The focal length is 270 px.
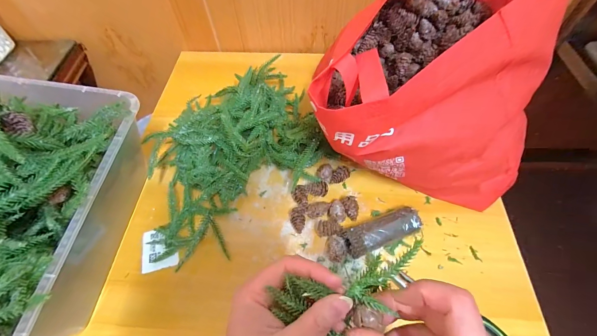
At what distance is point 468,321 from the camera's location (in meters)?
0.144

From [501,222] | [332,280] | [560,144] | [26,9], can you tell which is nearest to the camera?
[332,280]

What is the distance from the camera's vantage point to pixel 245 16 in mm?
562

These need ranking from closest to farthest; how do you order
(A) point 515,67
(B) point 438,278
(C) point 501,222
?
(A) point 515,67, (B) point 438,278, (C) point 501,222

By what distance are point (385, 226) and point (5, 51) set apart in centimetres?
85.5

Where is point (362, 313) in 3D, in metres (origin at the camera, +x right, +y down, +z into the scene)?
(0.043, 0.098, 0.184)

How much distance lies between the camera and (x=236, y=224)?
404 mm

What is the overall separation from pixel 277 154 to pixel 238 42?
1.164 ft

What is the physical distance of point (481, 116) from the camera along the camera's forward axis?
1.090ft

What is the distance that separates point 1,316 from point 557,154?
861mm

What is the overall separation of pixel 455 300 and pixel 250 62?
620 millimetres

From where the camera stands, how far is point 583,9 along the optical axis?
1.691 feet

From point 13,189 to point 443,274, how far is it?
490 millimetres

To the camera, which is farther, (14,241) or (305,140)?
(305,140)

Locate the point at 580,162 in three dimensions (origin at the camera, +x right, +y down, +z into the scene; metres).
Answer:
(0.542, -0.011, 0.526)

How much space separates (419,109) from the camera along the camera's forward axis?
28.9cm

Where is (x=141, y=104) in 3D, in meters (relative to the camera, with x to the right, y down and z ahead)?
(-0.440, -0.178, 0.770)

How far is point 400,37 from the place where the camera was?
0.430 m

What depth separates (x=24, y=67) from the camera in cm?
59.1

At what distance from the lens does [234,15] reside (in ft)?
1.839

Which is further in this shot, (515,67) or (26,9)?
(26,9)

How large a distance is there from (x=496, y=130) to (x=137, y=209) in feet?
1.686

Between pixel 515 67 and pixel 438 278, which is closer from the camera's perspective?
pixel 515 67
